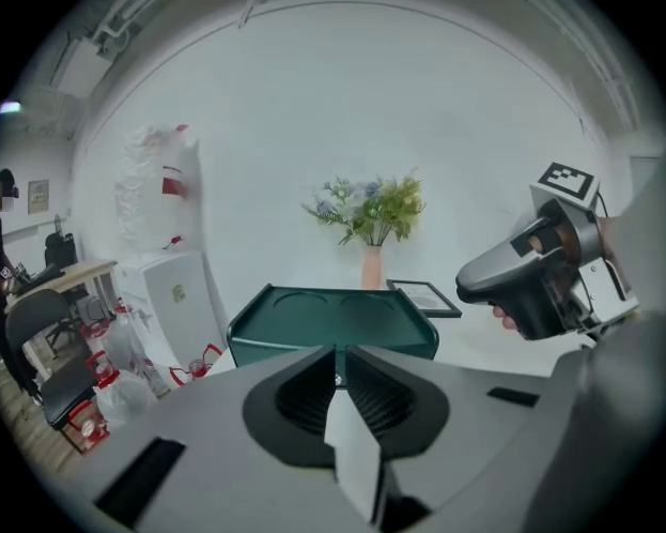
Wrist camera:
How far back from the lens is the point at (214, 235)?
57.3 cm

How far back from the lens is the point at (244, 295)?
63.6 cm

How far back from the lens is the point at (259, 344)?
15.7 cm

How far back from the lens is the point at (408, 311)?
22.4 cm

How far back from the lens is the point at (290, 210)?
52.6 cm

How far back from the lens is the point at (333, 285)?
58.9 cm

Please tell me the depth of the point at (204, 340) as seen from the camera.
57.2 cm

